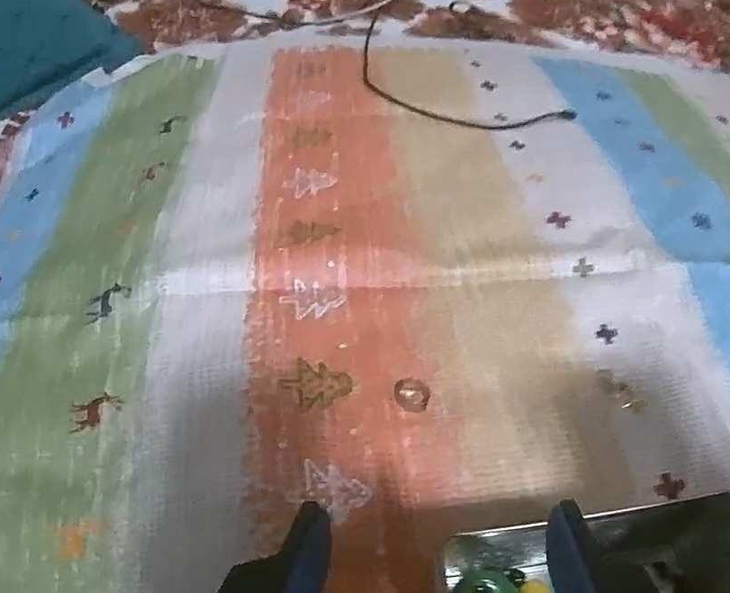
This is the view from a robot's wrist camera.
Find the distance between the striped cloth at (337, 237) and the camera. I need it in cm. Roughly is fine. 40
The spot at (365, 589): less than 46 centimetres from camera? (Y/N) Y
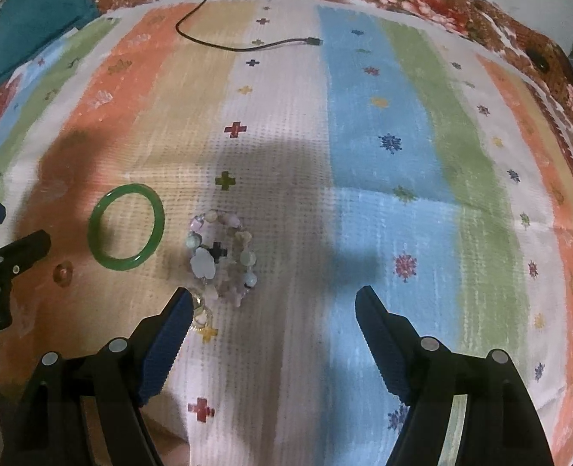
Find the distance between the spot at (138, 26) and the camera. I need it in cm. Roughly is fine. 29
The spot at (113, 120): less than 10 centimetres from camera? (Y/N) N
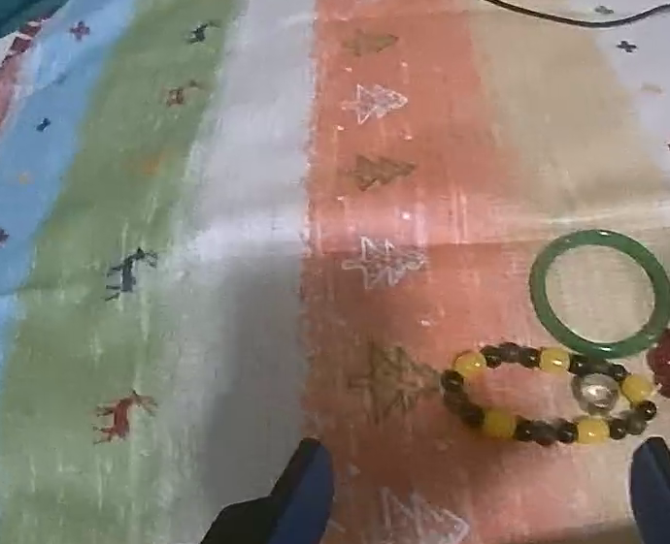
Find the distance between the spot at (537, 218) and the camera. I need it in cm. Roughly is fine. 31
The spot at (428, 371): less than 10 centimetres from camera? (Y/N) N
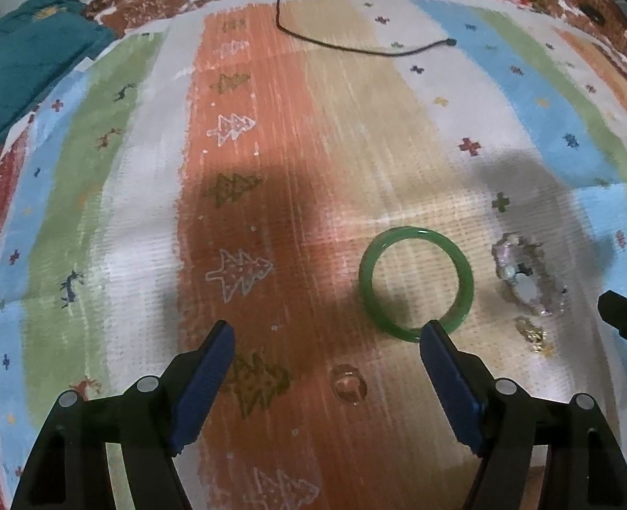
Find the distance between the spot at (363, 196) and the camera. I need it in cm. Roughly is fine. 20
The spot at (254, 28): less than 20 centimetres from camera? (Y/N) N
